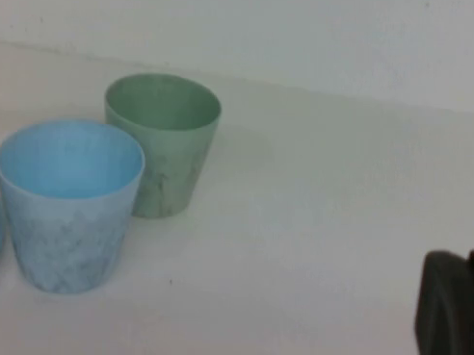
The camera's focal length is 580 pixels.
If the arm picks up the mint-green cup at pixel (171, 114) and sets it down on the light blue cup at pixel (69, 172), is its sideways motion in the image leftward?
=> yes
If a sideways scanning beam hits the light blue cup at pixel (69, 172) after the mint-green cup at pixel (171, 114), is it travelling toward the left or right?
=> left
